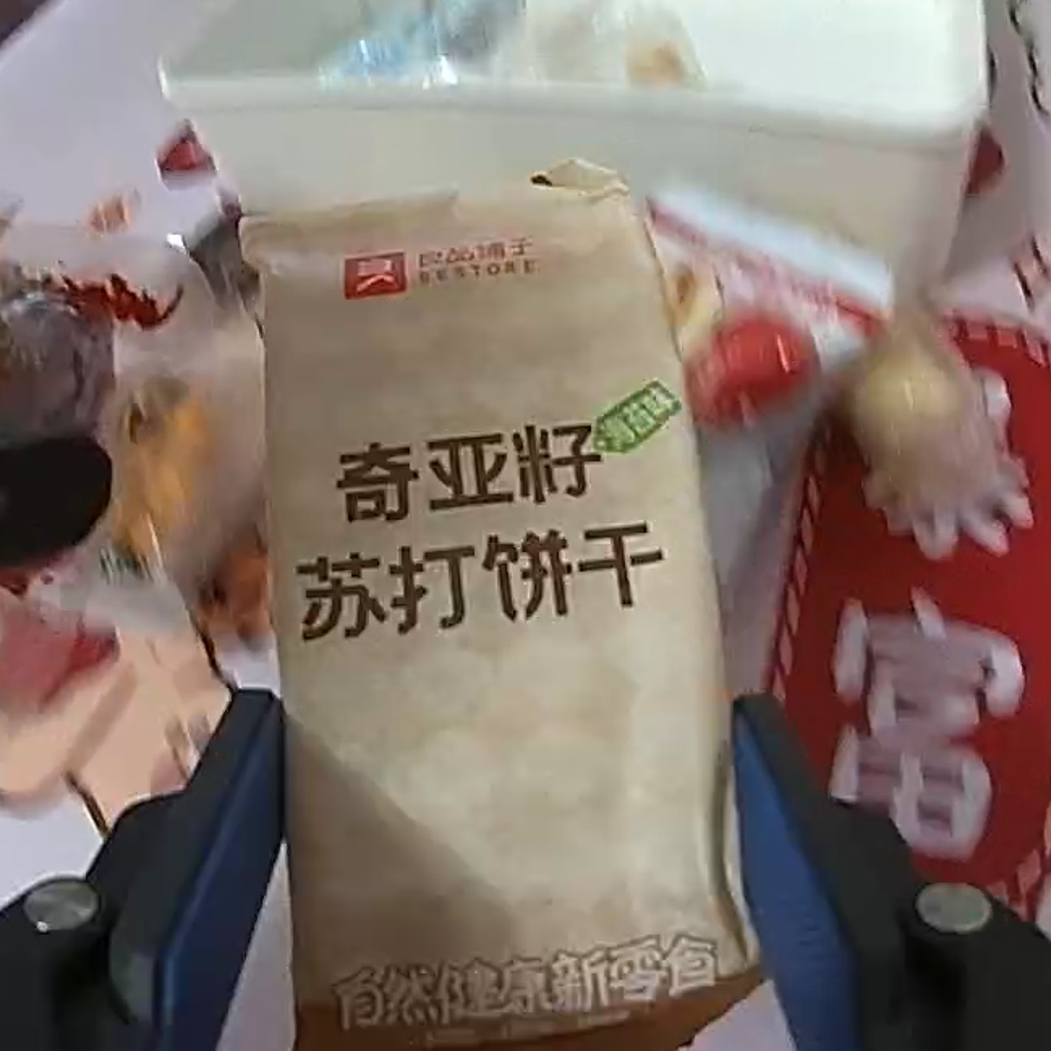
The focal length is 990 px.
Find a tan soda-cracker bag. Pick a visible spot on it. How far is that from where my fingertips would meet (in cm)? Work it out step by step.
Where the fingertips would meet: pixel (512, 727), depth: about 12.9 cm
Tan soda-cracker bag: pixel (502, 622), depth: about 11.8 cm
Forward = object depth - fingertip depth = 11.8 - 12.9 = -1.1 cm
Right of the fingertips: about -0.1 cm
Down from the fingertips: about -1.6 cm
Straight-line distance = sqrt(forward^2 + right^2 + down^2) = sqrt((-1.1)^2 + (-0.1)^2 + (-1.6)^2) = 1.9 cm
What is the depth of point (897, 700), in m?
0.254
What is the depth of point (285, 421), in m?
0.130
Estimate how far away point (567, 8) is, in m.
0.438
